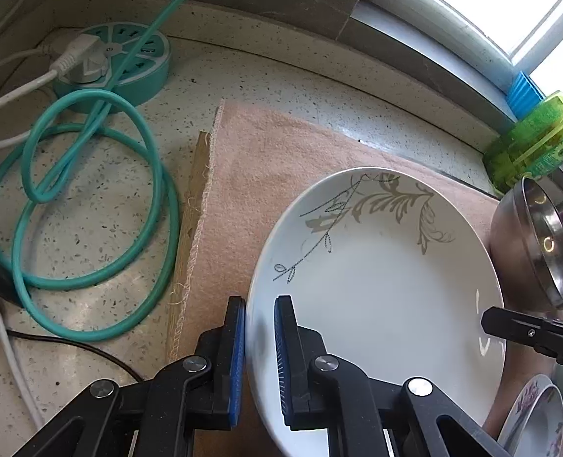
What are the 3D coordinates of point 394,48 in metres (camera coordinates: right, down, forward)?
(0.141, -0.216, 0.303)

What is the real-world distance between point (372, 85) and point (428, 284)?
0.27 m

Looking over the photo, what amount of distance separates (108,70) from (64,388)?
0.755ft

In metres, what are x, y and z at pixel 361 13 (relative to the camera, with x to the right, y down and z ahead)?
(0.102, -0.259, 0.291)

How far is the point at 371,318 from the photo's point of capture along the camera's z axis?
15.9 cm

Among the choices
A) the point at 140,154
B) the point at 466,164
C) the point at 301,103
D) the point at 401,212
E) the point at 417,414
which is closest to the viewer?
the point at 417,414

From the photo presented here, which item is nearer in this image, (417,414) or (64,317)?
(417,414)

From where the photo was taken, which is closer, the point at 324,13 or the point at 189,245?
the point at 189,245

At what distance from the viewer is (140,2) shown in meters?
0.23

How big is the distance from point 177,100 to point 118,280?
0.540 feet

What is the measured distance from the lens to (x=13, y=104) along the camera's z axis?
0.18 meters

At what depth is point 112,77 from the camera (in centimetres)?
18.3

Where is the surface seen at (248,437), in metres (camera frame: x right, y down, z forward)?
(-0.015, 0.105, 0.125)

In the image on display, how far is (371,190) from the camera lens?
173 mm

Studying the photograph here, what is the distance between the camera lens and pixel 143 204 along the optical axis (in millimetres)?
191

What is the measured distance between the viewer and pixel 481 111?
1.203ft

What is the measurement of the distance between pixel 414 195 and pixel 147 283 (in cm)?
17.6

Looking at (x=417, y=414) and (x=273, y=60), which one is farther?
(x=273, y=60)

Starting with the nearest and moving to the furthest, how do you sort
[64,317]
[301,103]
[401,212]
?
[64,317] < [401,212] < [301,103]

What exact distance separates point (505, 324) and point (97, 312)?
0.833ft

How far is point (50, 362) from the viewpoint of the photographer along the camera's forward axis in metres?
0.13

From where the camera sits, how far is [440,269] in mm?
188

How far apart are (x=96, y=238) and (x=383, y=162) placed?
0.23 m
